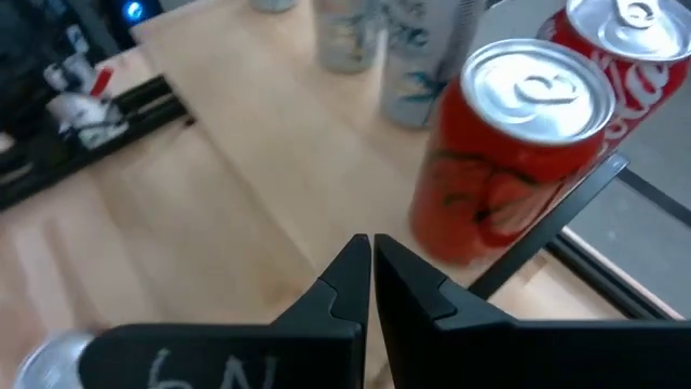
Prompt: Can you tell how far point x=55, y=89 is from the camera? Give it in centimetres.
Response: 39.8 centimeters

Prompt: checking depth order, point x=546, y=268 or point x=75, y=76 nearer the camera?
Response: Point x=546, y=268

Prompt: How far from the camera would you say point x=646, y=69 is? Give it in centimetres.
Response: 13.7 centimeters

